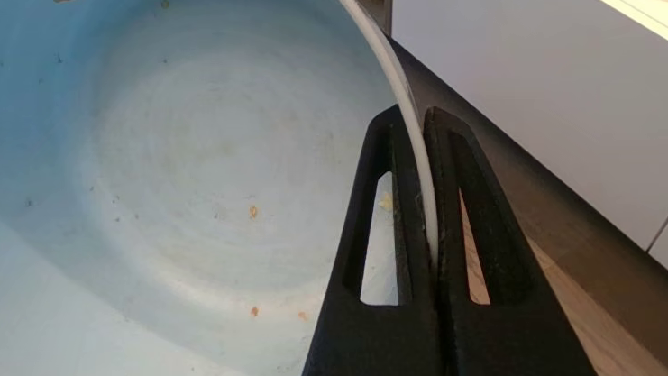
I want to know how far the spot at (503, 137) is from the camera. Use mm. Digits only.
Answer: 1042
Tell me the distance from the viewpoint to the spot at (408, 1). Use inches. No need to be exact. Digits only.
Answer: 38
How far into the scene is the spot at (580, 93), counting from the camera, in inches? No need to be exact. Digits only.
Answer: 29
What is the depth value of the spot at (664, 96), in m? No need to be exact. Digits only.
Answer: 0.61
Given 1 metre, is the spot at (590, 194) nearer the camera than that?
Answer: yes
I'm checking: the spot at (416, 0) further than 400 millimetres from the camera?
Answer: yes
